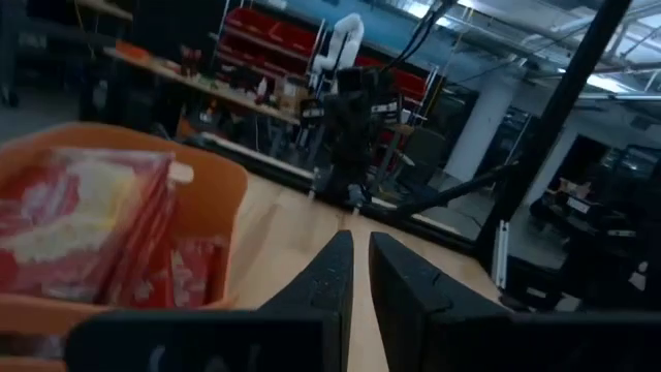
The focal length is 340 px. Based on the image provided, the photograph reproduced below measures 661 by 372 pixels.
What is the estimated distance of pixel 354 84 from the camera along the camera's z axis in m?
0.553

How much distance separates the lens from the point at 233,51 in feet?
11.362

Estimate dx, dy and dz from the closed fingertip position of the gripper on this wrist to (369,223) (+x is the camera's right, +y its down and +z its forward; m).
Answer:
(0.068, 0.055, 0.606)

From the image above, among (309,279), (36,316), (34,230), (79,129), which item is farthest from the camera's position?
(79,129)

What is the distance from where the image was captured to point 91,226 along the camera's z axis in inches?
8.73

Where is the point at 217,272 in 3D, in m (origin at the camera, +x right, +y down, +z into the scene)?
(-0.115, 0.083, 0.332)

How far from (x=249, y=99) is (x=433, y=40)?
8.615 feet

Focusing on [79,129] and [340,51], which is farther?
[340,51]

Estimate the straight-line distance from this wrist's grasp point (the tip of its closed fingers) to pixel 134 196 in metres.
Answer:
0.219

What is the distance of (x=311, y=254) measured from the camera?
0.500 meters

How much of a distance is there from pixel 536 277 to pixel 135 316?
870 millimetres

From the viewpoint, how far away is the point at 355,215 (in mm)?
725

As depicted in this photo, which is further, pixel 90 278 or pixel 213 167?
pixel 213 167

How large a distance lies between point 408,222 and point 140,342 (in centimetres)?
75.7

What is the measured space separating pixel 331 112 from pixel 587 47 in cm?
48.9

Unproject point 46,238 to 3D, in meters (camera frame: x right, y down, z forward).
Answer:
(-0.177, 0.031, 0.204)

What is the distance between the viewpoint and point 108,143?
361mm

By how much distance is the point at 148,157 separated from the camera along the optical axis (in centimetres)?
31.0

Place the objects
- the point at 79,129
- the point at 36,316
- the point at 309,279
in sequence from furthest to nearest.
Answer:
the point at 79,129 > the point at 36,316 > the point at 309,279

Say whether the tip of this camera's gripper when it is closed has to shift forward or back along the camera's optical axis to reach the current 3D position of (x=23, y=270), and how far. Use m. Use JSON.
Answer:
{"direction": "forward", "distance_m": 0.076}

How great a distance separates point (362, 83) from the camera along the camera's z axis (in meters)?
0.556

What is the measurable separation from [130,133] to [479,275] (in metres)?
0.652

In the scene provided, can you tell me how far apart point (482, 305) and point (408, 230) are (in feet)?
2.341

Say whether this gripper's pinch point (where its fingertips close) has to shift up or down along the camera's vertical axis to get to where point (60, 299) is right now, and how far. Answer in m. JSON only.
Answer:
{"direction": "down", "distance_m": 0.042}

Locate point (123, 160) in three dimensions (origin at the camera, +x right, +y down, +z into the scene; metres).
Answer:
(-0.187, -0.025, 0.297)

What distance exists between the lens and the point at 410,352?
0.067 m

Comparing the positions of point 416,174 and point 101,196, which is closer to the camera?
point 101,196
